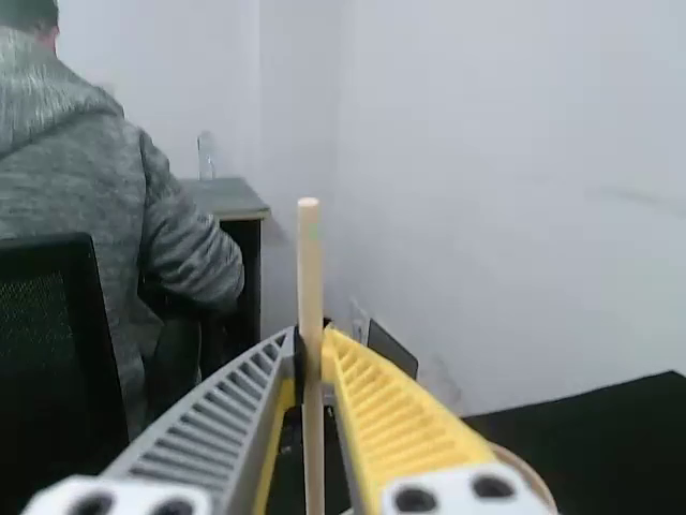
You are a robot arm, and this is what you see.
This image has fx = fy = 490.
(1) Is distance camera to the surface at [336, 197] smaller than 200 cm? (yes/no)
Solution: Yes.
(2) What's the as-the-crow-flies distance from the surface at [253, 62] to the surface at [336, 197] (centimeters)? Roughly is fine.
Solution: 65 cm.
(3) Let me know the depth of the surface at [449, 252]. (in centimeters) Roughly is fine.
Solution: 103 cm.
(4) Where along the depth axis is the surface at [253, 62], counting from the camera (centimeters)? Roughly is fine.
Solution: 173 cm.
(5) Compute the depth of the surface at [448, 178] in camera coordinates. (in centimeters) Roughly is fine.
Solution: 101 cm.
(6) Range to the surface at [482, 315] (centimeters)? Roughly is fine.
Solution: 96 cm.
